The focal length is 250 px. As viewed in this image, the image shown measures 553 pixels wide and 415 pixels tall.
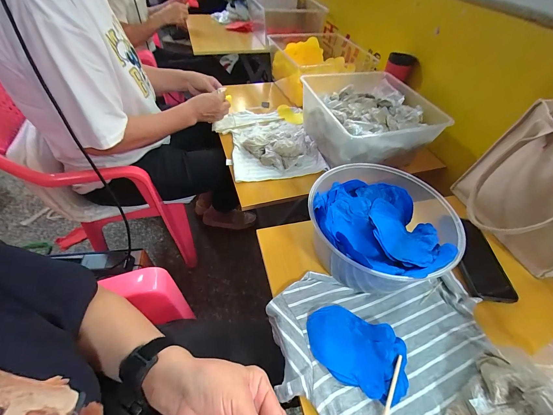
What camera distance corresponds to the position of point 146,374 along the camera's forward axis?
0.258 m

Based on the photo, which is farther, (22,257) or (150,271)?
(150,271)

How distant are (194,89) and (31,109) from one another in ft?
1.358

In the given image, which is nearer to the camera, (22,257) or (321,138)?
(22,257)

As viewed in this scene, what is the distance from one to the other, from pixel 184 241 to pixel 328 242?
710mm

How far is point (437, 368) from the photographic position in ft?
1.112

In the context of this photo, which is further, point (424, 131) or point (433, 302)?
point (424, 131)

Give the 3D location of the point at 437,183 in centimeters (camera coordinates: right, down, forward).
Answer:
(46.1, -6.9, 71.7)

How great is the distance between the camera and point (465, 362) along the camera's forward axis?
0.345 metres

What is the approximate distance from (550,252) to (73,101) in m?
0.883

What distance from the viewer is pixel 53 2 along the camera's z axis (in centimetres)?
40.1

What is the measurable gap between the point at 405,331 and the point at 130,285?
0.451 m

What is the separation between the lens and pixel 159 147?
70.6 cm

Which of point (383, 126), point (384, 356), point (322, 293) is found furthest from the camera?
point (383, 126)

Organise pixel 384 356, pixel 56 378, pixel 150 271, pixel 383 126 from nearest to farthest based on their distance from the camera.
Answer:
pixel 56 378, pixel 384 356, pixel 150 271, pixel 383 126

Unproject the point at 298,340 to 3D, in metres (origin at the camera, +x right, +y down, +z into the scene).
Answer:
(0.030, 0.185, 0.347)

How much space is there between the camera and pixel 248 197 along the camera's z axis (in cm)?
58.0

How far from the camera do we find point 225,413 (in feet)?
0.755

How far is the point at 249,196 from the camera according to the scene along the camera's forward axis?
58.2 centimetres

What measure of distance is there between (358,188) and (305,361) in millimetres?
303

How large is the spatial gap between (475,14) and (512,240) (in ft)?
1.822

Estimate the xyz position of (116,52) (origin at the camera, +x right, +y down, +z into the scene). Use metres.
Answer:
(-0.351, -0.341, 0.552)

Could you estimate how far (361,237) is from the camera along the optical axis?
0.419 m
